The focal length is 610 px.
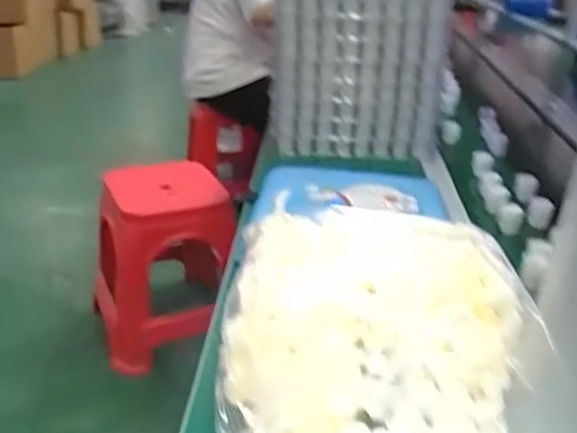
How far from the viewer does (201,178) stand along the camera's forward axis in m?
1.668

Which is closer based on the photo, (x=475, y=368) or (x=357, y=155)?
(x=475, y=368)

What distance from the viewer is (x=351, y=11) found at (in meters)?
1.055

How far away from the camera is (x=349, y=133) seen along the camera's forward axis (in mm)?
1130

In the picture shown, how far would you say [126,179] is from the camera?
1.657m

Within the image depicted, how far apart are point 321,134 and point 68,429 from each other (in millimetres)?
945

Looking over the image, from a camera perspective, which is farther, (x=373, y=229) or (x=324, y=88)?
(x=324, y=88)

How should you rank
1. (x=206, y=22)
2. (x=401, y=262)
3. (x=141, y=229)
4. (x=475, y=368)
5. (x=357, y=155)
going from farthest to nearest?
(x=206, y=22) > (x=141, y=229) > (x=357, y=155) > (x=401, y=262) > (x=475, y=368)

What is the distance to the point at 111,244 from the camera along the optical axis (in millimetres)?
1564

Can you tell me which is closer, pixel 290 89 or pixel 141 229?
pixel 290 89

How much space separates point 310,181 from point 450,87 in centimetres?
74.2

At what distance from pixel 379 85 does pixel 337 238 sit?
0.519 m

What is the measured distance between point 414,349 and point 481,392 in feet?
0.229

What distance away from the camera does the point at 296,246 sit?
2.145 feet

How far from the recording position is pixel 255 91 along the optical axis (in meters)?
2.192

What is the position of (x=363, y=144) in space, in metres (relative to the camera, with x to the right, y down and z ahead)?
(0.143, -0.137, 1.154)

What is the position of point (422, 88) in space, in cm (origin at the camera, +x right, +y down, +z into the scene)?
(24.6, -23.4, 111.4)

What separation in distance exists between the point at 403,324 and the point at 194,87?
1.826 metres

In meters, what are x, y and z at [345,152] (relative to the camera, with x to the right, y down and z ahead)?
(0.109, -0.122, 1.157)

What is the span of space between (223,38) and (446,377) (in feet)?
6.718

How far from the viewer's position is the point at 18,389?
1.529m

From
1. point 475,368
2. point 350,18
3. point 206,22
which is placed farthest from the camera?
point 206,22

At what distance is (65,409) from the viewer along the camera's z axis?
1501mm
